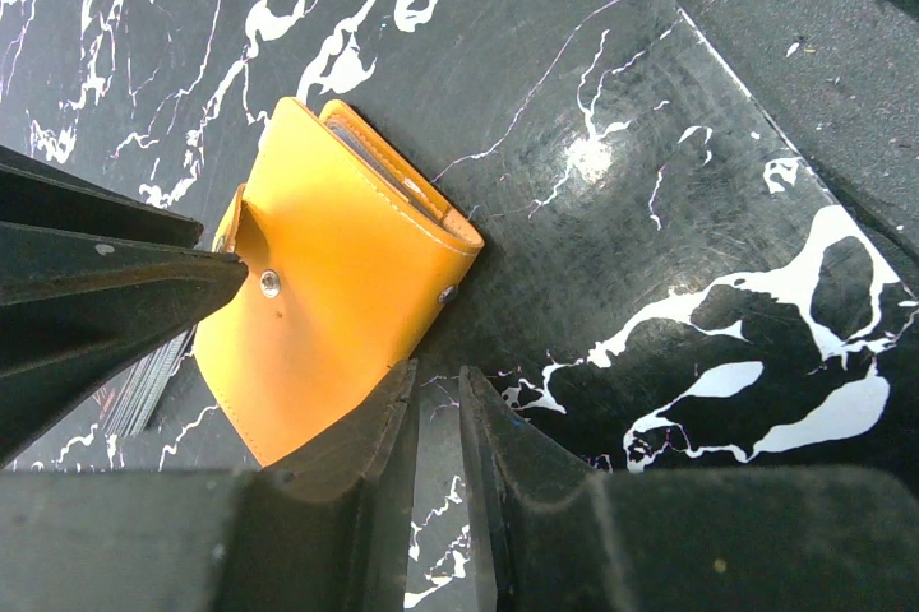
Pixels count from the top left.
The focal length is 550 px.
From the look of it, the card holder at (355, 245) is 15.1 cm from the camera.
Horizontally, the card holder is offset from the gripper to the left.
